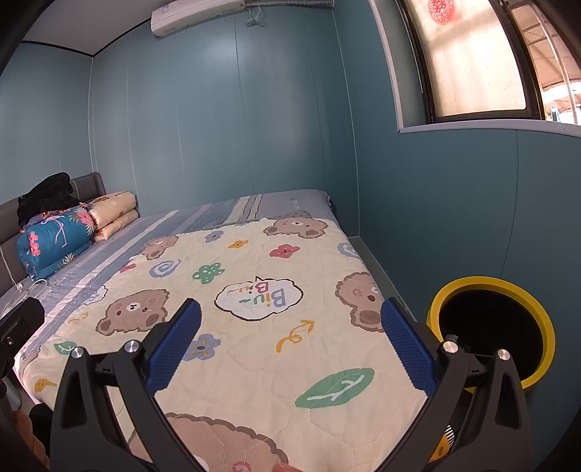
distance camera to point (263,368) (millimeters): 288
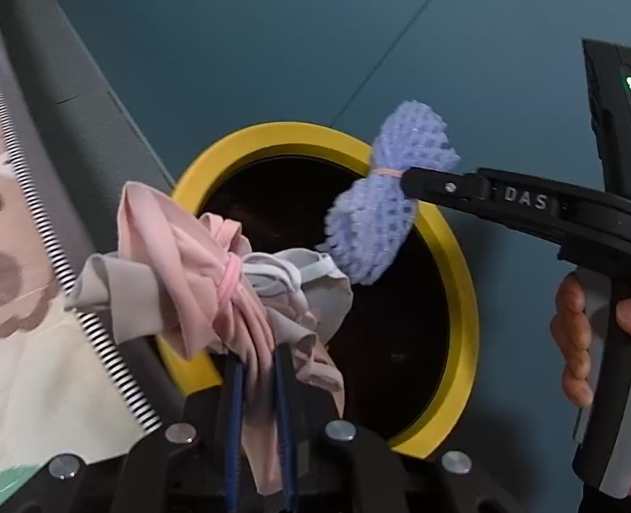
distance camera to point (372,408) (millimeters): 295
